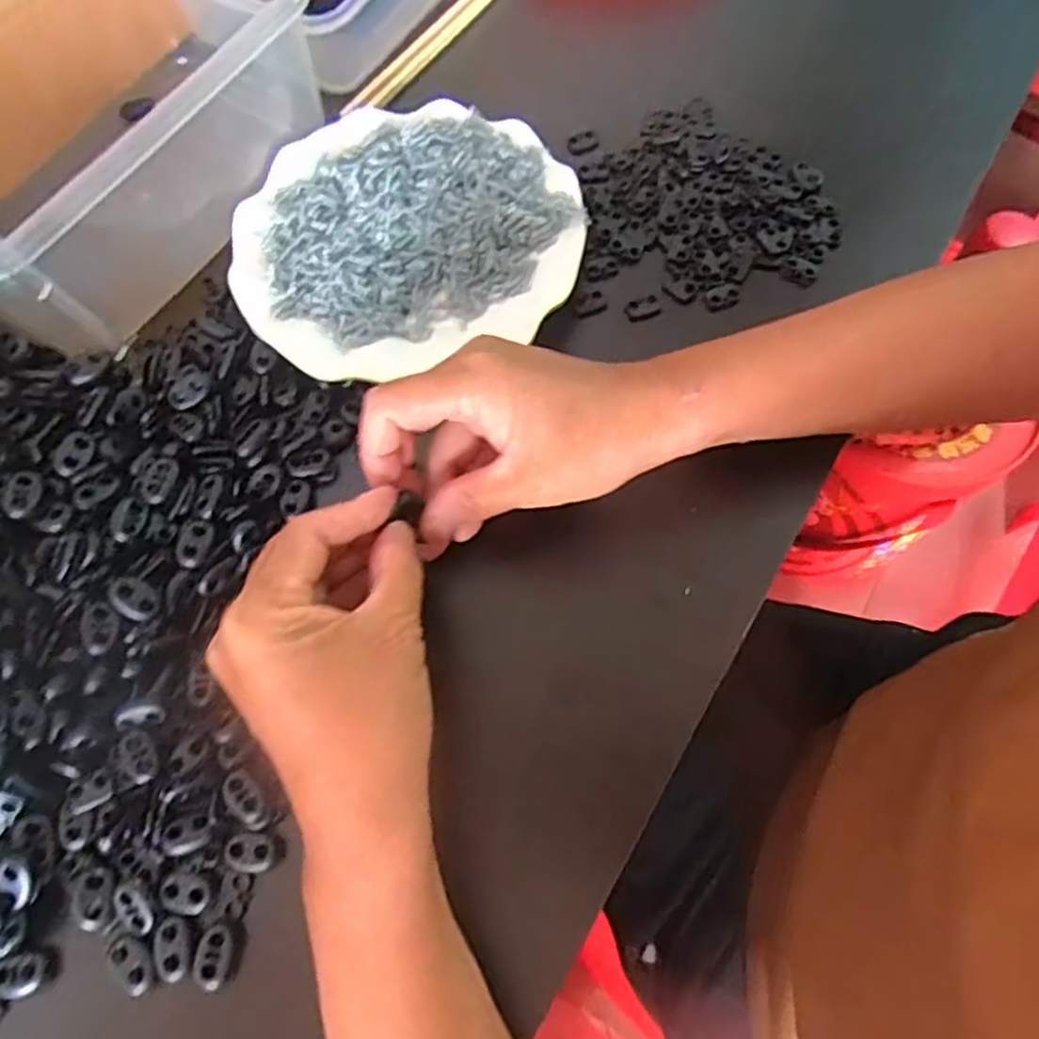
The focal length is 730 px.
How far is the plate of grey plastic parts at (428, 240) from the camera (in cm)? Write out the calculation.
Endpoints: (231, 240), (586, 240)
Physical size ~ 19.3 cm
Size in pixels = 586 - 231 = 355 px
Distance = focal length * physical size / size in pixels = 730 * 19.3 / 355 = 39.7 cm
